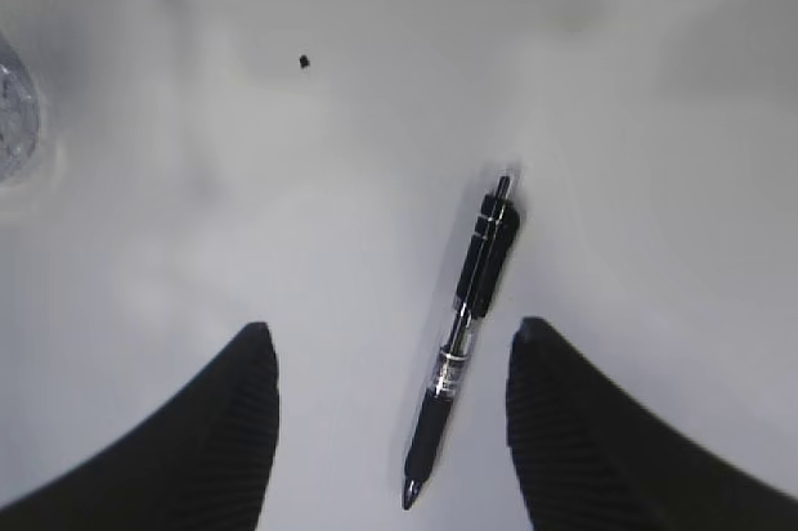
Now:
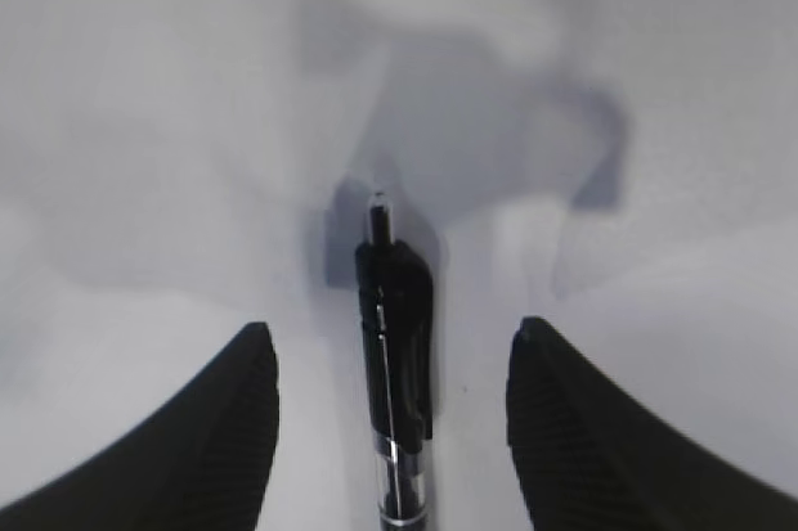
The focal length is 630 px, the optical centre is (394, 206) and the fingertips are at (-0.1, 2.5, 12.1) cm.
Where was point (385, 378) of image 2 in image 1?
[474, 266]
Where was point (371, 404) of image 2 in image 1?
[460, 279]
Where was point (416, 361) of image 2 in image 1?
[492, 267]
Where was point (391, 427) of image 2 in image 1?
[467, 296]
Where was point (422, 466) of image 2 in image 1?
[473, 330]
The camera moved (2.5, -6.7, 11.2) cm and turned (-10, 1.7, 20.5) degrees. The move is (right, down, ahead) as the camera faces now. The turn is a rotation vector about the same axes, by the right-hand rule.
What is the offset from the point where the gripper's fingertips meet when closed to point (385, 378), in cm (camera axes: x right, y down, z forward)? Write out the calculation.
Same point in image 1: (474, 266)
Lens distortion: small
With the camera's turn undone = (474, 266) rotated by (10, -1.7, -20.5) degrees = (452, 130)
Shift in y = 130 - 378 = -248 px
Pixels from centre = 130 - 206 = -76 px
Depth = (focal length * move down - pixels from centre * move ahead) / shift = (630 * (-6.7) - (-76) * 11.2) / (-248) = (-4221 - (-851.2)) / (-248) = -3369.8 / (-248) = 13.6 cm
Right of the camera = (x - centre x) * depth / focal length = (385 - 394) * 13.6 / 630 = -0.2 cm
Down from the camera = (y - centre y) * depth / focal length = (378 - 206) * 13.6 / 630 = 3.7 cm
From the fingertips = (right, down, depth) - fingertips = (-0.2, 3.7, 13.6) - (-0.1, 2.5, 12.1) = (-0.1, 1.2, 1.5) cm
Is that point where the fingertips would close? maybe
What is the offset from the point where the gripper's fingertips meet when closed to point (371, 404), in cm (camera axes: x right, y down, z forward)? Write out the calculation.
Same point in image 1: (460, 279)
Lens distortion: small
With the camera's turn undone = (460, 279) rotated by (10, -1.7, -20.5) degrees = (443, 147)
Shift in y = 147 - 404 = -257 px
Pixels from centre = 147 - 206 = -59 px
Depth = (focal length * move down - pixels from centre * move ahead) / shift = (630 * (-6.7) - (-59) * 11.2) / (-257) = (-4221 - (-660.8)) / (-257) = -3560.2 / (-257) = 13.9 cm
Right of the camera = (x - centre x) * depth / focal length = (371 - 394) * 13.9 / 630 = -0.5 cm
Down from the camera = (y - centre y) * depth / focal length = (404 - 206) * 13.9 / 630 = 4.4 cm
From the fingertips = (right, down, depth) - fingertips = (-0.5, 4.4, 13.9) - (-0.1, 2.5, 12.1) = (-0.4, 1.9, 1.8) cm
Is that point where the fingertips would close? no
